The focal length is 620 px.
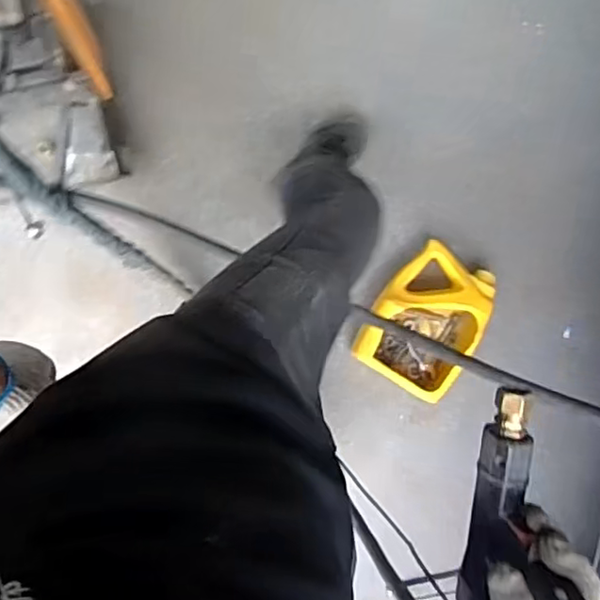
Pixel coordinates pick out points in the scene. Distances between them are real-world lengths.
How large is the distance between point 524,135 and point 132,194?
88.3 cm

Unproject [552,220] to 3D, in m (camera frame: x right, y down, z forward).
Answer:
(0.567, -0.175, 1.418)

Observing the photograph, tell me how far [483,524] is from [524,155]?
1124mm

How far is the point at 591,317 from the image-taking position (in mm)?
1346

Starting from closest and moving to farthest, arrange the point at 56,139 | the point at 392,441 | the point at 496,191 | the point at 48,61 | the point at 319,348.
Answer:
the point at 319,348 < the point at 48,61 < the point at 56,139 < the point at 392,441 < the point at 496,191

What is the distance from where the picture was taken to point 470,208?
4.985ft

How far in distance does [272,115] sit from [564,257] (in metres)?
0.712

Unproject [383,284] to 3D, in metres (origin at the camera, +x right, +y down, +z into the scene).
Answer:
(0.176, -0.029, 1.319)

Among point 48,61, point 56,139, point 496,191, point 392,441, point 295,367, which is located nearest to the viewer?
point 295,367

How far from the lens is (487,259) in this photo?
1510 mm

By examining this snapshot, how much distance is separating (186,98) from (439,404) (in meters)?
0.824

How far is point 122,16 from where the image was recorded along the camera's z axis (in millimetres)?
1318

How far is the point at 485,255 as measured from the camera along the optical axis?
150.6cm

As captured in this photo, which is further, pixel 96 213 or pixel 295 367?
pixel 96 213

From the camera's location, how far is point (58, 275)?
4.140 ft

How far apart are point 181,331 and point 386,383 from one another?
0.865 meters

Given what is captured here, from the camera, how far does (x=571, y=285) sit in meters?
1.385

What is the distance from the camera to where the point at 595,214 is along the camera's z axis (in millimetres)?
1343

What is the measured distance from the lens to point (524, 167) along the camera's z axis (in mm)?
1448

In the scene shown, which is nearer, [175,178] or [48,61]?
[48,61]

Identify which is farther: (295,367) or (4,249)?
(4,249)

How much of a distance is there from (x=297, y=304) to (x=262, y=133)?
2.656ft

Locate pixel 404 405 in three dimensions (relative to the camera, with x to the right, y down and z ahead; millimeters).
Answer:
(220, 224, 1308)
